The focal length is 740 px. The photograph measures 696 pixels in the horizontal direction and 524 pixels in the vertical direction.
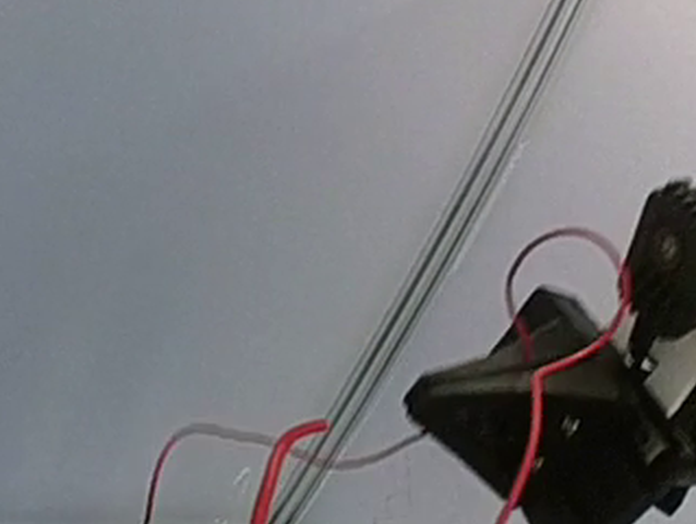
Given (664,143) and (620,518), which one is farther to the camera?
(664,143)

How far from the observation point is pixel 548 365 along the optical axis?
10.82 inches

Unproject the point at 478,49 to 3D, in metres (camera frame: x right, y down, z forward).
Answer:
(0.159, -0.250, 0.842)

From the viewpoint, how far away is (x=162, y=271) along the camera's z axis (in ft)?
2.263

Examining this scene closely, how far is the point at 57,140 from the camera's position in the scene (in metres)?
0.561

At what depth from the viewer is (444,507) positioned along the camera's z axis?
87.0 centimetres

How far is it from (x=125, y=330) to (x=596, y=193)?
1.818 feet

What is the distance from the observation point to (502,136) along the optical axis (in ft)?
3.010

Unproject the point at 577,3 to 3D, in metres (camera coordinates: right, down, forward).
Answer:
(0.305, -0.331, 0.892)

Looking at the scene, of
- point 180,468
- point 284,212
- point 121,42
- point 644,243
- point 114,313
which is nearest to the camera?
point 644,243

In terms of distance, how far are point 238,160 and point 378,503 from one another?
0.496 m

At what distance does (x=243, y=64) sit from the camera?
25.44 inches

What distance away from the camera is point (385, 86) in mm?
771

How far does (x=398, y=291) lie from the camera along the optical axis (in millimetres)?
942

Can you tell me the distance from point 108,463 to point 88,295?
0.220 meters

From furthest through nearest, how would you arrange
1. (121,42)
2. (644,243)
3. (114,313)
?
(114,313) > (121,42) > (644,243)

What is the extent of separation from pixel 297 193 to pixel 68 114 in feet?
0.884

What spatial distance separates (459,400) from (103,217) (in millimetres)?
455

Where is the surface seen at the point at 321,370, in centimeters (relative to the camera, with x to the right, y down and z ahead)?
(-3.2, 13.5, 91.5)

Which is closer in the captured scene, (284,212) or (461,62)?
(284,212)

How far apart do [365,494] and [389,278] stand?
287 mm

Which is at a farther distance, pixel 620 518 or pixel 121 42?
pixel 121 42

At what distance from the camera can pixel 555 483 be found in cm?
27.5
